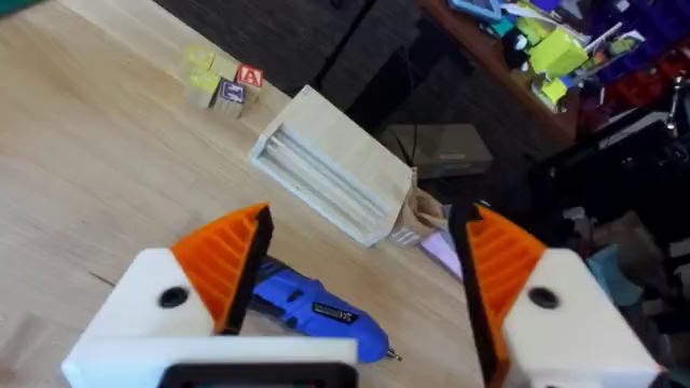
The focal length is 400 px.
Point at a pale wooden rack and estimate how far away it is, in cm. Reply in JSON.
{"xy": [335, 177], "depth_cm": 47.5}
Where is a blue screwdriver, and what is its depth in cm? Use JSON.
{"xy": [307, 307], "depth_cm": 37.3}
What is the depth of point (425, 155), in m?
1.877
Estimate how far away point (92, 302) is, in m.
0.327
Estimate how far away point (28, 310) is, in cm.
30.3
